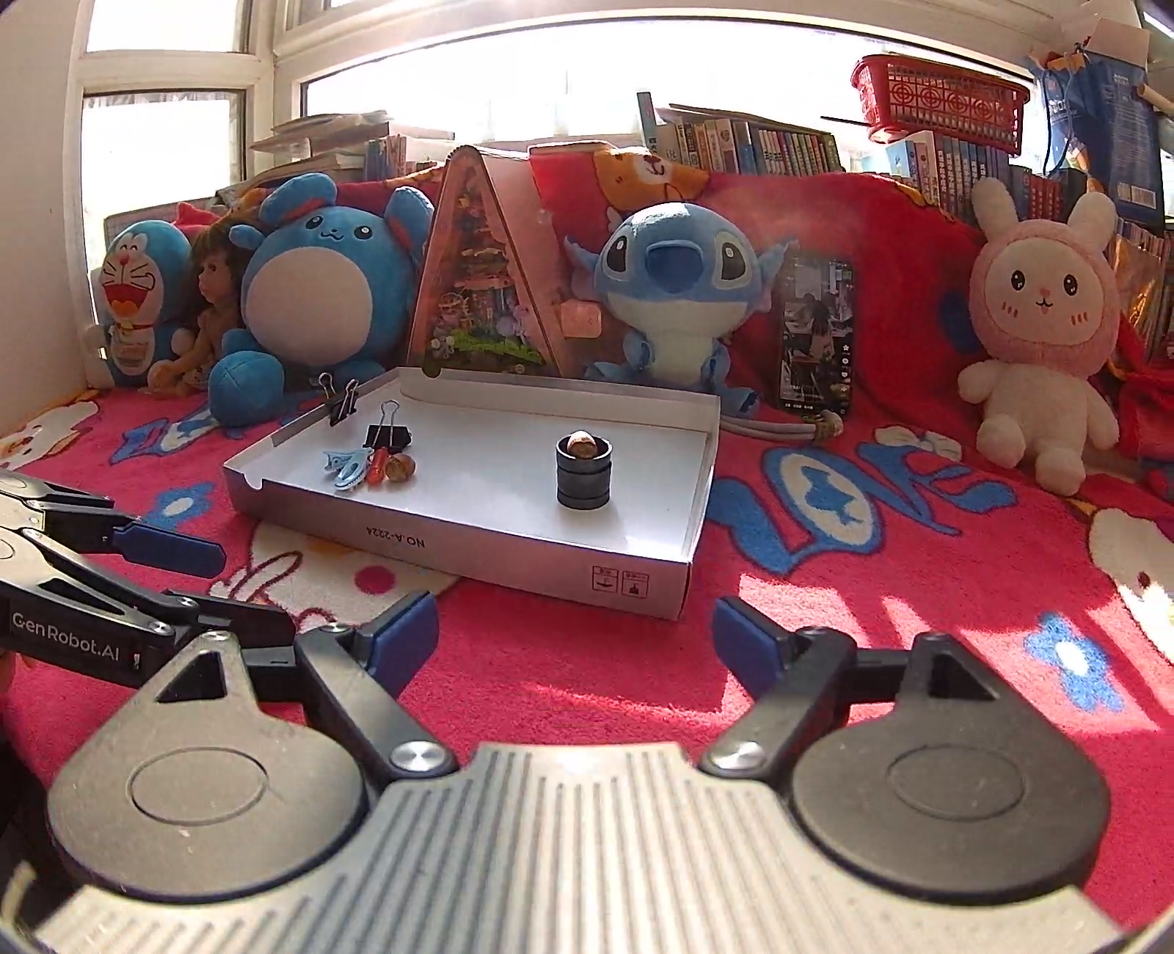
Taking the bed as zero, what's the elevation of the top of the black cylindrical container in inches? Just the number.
1.2
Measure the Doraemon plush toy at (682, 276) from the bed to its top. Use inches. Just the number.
6.5
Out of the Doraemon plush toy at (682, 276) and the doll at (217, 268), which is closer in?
Doraemon plush toy
